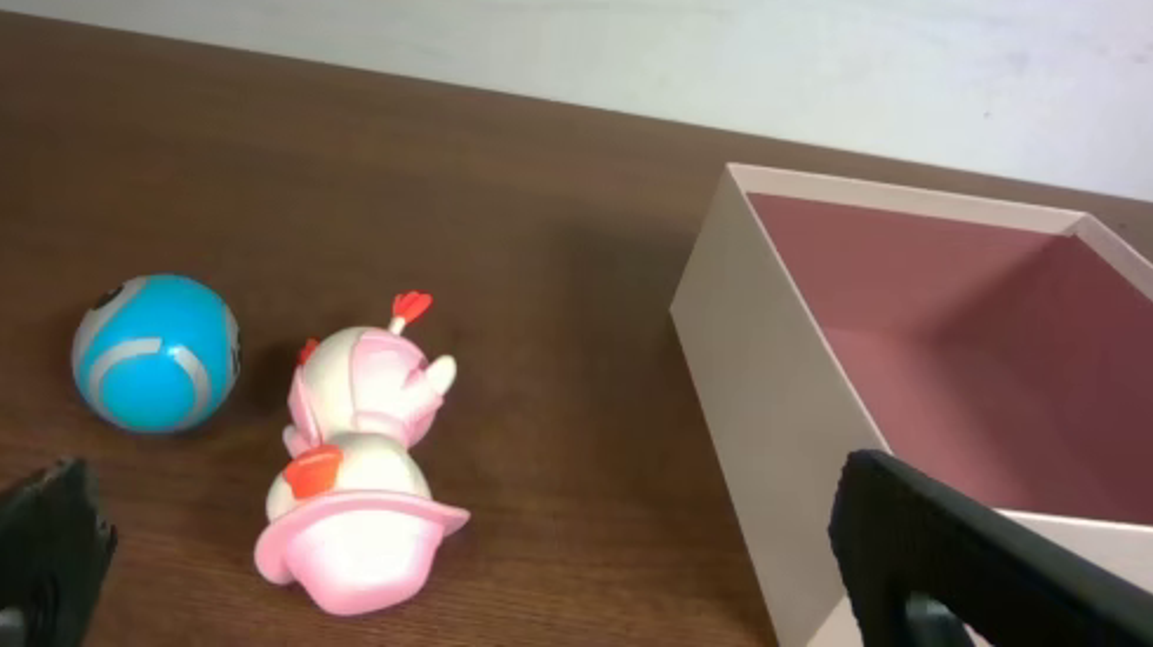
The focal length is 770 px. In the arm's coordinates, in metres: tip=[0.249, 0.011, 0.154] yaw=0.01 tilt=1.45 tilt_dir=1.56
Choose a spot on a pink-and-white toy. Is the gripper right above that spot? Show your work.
Pink-and-white toy: pixel (358, 467)
Where the gripper would land: below the picture
Error right in the picture ~ -0.018 m
Error up in the picture ~ 0.097 m
Picture right, in the arm's axes = (cos(yaw), sin(yaw)) = (cos(0.01), sin(0.01)) = (1.000, 0.010)
Picture up, in the arm's axes = (-sin(yaw), cos(yaw)) = (-0.010, 1.000)
Move = error right * picture right + error up * picture up = -0.018 * (1.000, 0.010) + 0.097 * (-0.010, 1.000) = (-0.019, 0.097) m
Target = tip + move = (0.249, 0.011) + (-0.019, 0.097) = (0.230, 0.108) m
Distance to move = sqrt((-0.019)**2 + 0.097**2) = 0.099 m
Lined up (within 0.02 m)? 0.099 >= 0.02, so no
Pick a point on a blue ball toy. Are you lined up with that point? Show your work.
Blue ball toy: pixel (156, 354)
Where the gripper would land: below the picture
Error right in the picture ~ -0.094 m
Error up in the picture ~ 0.135 m
Picture right, in the arm's axes = (cos(yaw), sin(yaw)) = (cos(0.01), sin(0.01)) = (1.000, 0.010)
Picture up, in the arm's axes = (-sin(yaw), cos(yaw)) = (-0.010, 1.000)
Move = error right * picture right + error up * picture up = -0.094 * (1.000, 0.010) + 0.135 * (-0.010, 1.000) = (-0.095, 0.134) m
Target = tip + move = (0.249, 0.011) + (-0.095, 0.134) = (0.154, 0.145) m
Distance to move = sqrt((-0.095)**2 + 0.134**2) = 0.164 m
Lined up (within 0.02 m)? 0.164 >= 0.02, so no
